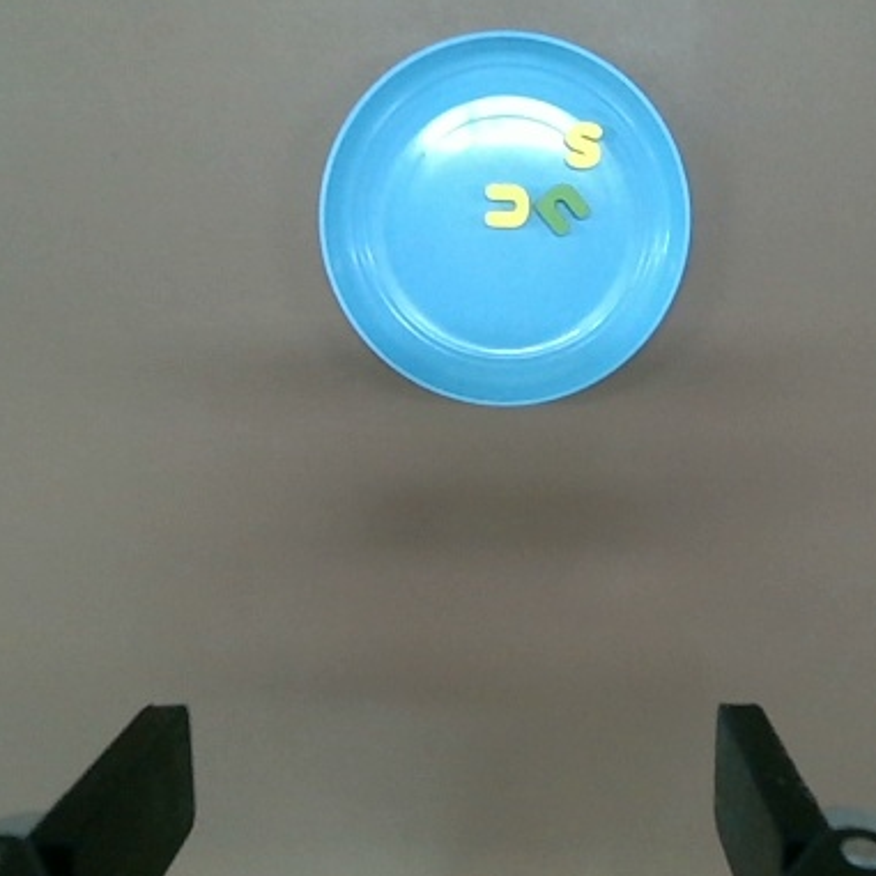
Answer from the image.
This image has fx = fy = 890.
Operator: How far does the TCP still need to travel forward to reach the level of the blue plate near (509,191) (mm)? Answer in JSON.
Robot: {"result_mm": 335}
